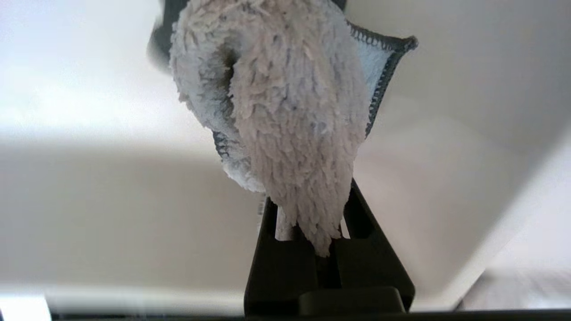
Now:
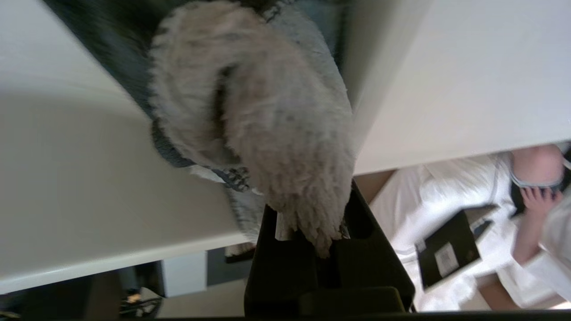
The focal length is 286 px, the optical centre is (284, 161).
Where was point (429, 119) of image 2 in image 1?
[564, 235]
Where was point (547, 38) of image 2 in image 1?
out of view
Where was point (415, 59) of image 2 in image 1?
[557, 183]
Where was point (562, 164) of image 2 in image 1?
out of view
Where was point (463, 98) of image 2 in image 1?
out of view
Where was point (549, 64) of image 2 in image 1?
out of view
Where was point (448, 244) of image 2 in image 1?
out of view
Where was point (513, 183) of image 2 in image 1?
out of view
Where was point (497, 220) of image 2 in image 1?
out of view
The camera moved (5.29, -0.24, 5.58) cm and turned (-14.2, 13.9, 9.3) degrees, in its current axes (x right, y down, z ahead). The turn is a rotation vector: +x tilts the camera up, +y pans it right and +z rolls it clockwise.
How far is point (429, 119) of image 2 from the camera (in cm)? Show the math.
Match in image 1: (564, 235)
Lens distortion: too large to triangulate
Estimated depth ≈ 21.4 cm
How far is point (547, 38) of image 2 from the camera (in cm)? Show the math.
Match in image 1: out of view, so can't triangulate
Estimated depth ≈ 18.2 cm
